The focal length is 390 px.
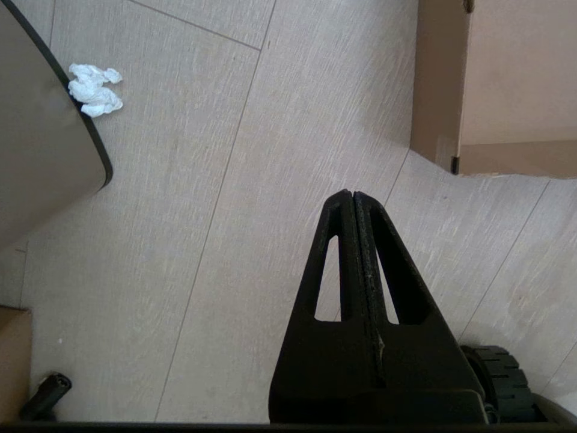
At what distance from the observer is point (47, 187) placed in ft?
1.14

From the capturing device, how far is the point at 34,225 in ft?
1.08

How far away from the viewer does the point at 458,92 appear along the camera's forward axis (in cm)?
33.3

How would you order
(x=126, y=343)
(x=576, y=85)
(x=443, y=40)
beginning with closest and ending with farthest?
(x=443, y=40) < (x=576, y=85) < (x=126, y=343)

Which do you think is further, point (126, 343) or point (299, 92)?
point (126, 343)

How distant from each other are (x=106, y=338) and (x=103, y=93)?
0.33 m

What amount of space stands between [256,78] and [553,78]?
350 mm

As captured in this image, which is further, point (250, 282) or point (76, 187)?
point (250, 282)

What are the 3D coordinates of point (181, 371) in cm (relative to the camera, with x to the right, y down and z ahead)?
(-15.4, 22.5, 57.6)

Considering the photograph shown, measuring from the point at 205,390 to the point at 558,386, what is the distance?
23.08 inches

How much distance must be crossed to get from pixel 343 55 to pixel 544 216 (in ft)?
1.15

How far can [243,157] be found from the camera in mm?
470

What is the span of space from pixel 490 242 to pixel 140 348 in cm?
51.0

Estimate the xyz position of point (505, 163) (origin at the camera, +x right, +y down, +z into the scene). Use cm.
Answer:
(22.2, -5.4, 38.2)

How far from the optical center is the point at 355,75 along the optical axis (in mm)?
439

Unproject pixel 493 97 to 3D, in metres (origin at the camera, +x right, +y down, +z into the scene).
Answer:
(0.242, -0.142, 0.445)

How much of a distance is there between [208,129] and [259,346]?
12.21 inches

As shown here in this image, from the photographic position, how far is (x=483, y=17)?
41.5 centimetres

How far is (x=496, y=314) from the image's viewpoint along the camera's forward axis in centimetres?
56.4

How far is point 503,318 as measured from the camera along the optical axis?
56.7 centimetres

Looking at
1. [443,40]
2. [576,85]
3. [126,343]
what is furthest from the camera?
[126,343]

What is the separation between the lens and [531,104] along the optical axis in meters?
0.45

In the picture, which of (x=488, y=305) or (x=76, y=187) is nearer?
(x=76, y=187)
